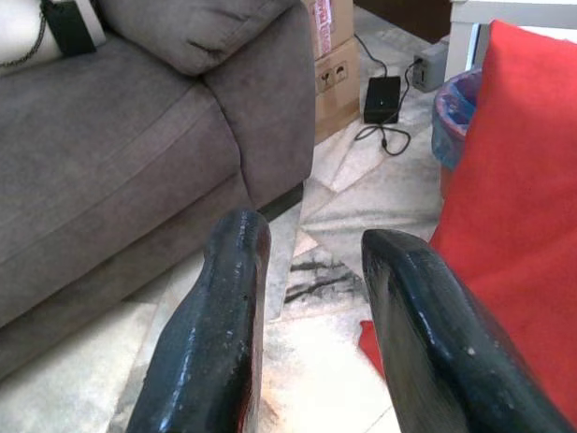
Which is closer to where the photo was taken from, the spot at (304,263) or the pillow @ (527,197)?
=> pillow @ (527,197)
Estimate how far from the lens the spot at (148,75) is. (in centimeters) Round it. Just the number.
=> 63
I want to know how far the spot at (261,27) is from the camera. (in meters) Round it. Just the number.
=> 0.59
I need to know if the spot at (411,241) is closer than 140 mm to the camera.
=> yep
